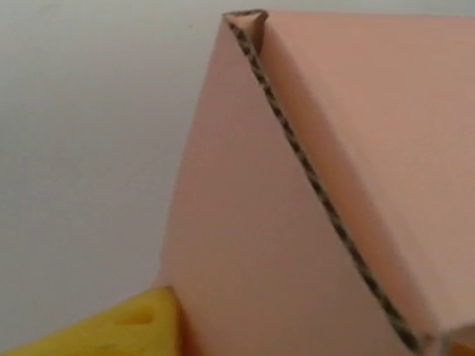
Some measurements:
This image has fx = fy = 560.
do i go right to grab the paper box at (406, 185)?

Yes.

